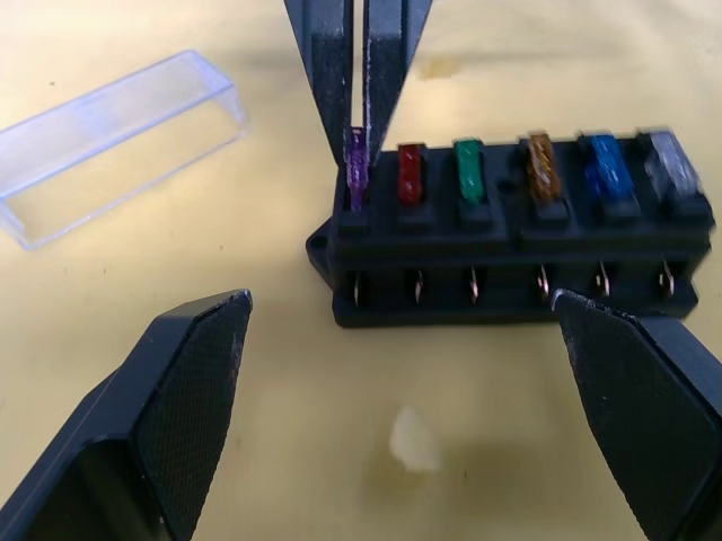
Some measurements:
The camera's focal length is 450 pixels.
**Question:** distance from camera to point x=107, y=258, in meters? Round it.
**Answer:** about 0.15 meters

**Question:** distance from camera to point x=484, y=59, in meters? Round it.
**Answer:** about 0.20 meters

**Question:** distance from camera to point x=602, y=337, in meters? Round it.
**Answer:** about 0.08 meters

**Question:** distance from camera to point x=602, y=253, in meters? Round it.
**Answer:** about 0.11 meters

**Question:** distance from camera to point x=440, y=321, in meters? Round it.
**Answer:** about 0.12 meters

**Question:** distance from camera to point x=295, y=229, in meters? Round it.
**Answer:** about 0.15 meters

